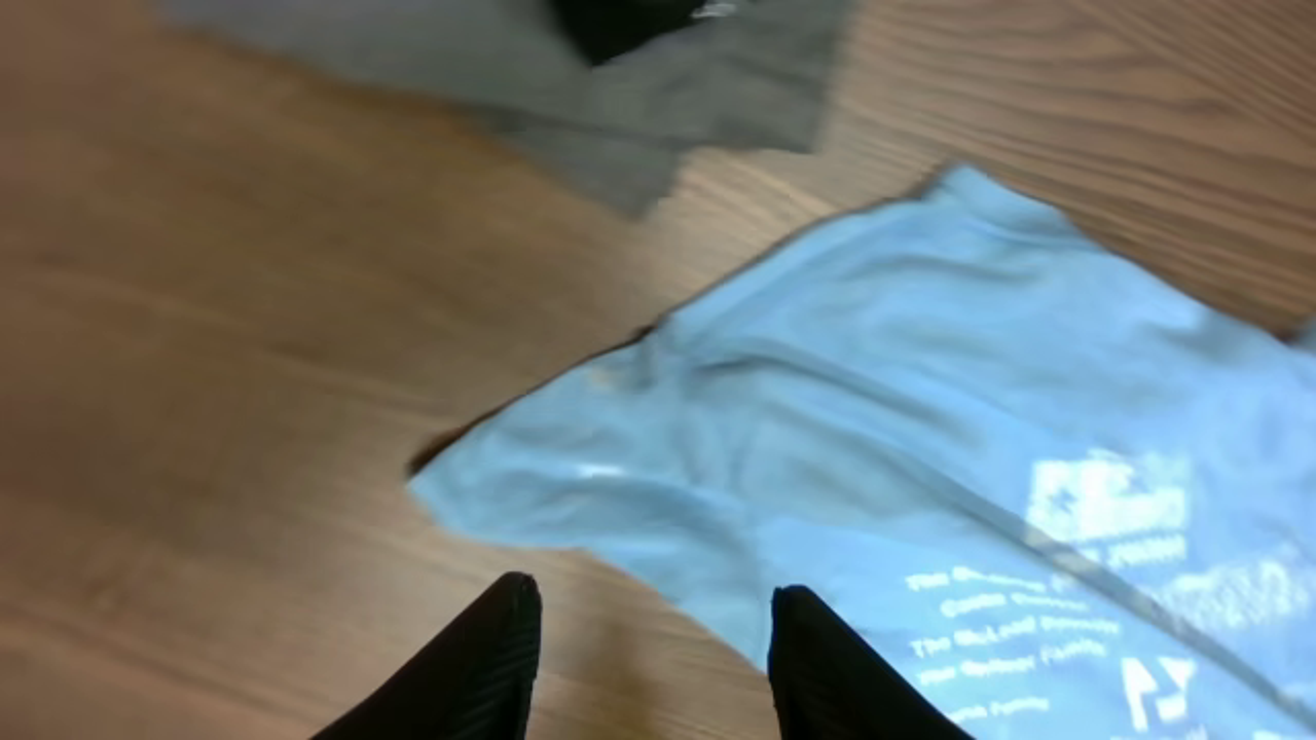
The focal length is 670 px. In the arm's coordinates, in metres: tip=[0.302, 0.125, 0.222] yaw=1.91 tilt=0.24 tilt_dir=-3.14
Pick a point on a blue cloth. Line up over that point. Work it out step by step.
Blue cloth: pixel (948, 428)
Going straight down, the gripper lands at: (620, 331)
Error right in the image ≈ 0.169 m
Error up in the image ≈ -0.051 m
Image right, in the arm's axes = (cos(yaw), sin(yaw)) = (cos(1.91), sin(1.91)) = (-0.333, 0.943)
Image up, in the arm's axes = (-sin(yaw), cos(yaw)) = (-0.943, -0.333)
Move = error right × image right + error up × image up = 0.169 × (-0.333, 0.943) + (-0.051) × (-0.943, -0.333) = (-0.008, 0.176) m
Goal = tip + move = (0.302, 0.125) + (-0.008, 0.176) = (0.294, 0.301) m
Length of the move = √((-0.008)² + 0.176²) = 0.176 m
Lined up already (within 0.02 m)? 0.176 ≥ 0.02, so no
